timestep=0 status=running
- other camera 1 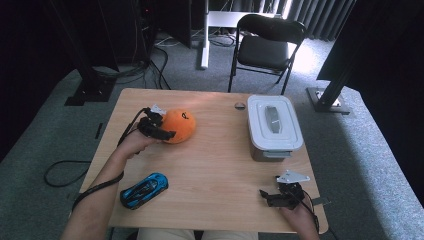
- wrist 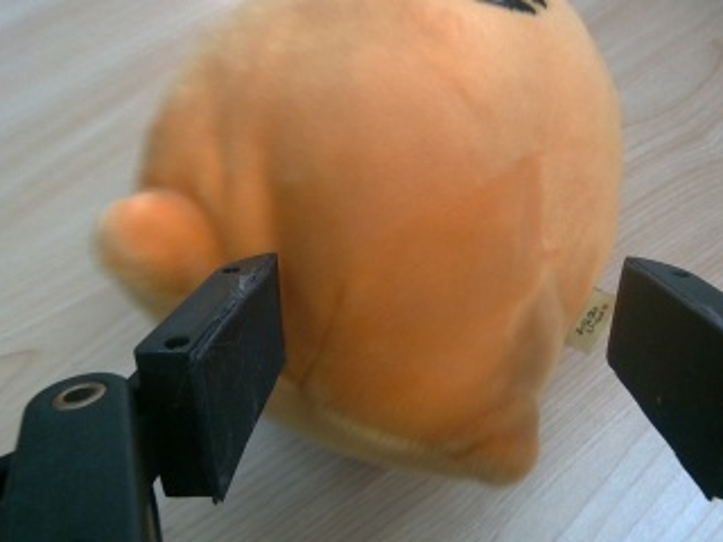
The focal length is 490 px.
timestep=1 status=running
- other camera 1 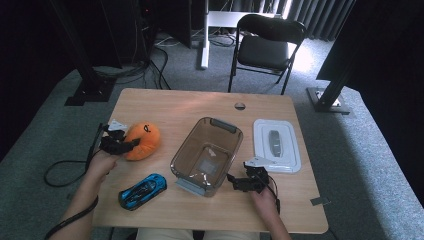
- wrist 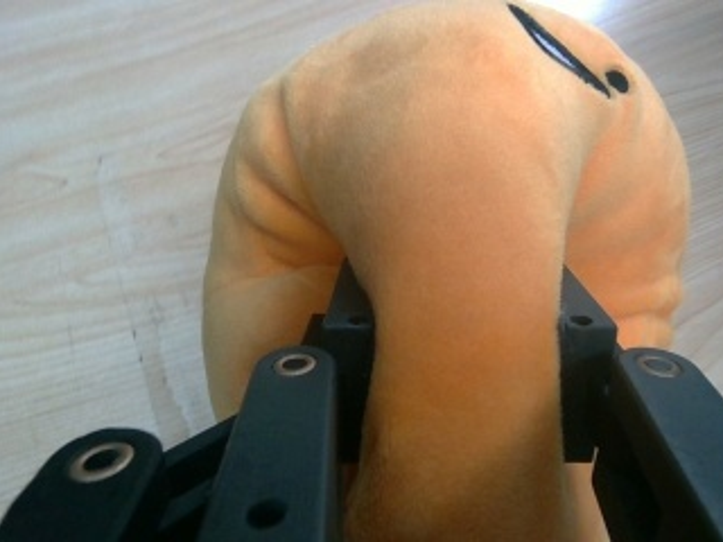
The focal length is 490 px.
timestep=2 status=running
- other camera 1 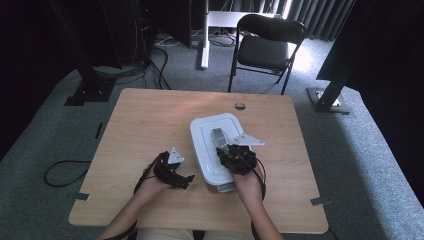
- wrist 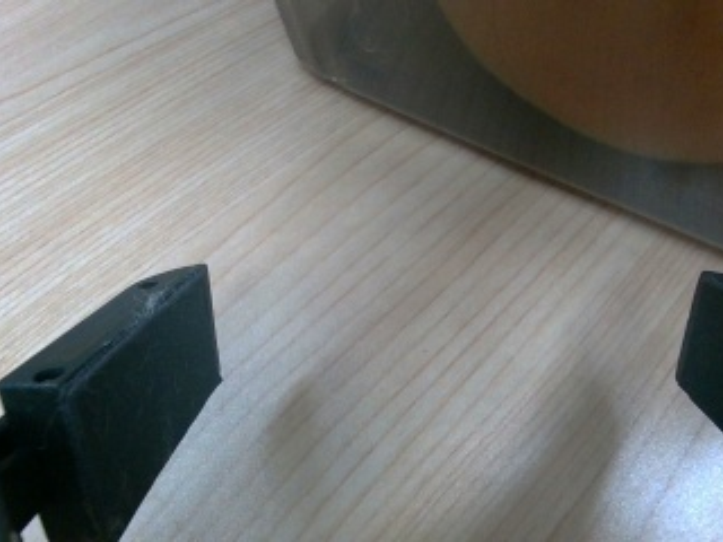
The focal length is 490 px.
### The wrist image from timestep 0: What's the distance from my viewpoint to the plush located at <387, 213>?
11.7cm

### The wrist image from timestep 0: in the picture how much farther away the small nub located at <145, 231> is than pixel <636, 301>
2.7cm

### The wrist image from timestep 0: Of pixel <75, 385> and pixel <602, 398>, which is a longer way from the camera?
Pixel <602, 398>

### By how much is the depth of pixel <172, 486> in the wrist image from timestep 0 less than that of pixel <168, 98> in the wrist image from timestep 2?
9.3cm

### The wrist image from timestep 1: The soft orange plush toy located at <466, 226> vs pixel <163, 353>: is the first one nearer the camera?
Yes

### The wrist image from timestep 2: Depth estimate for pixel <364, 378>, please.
11.8cm

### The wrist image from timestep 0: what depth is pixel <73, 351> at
18.6cm

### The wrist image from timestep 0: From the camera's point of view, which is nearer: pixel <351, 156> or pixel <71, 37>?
Pixel <351, 156>

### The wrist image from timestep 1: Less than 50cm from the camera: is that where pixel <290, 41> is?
Yes

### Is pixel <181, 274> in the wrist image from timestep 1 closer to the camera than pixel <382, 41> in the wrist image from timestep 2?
No

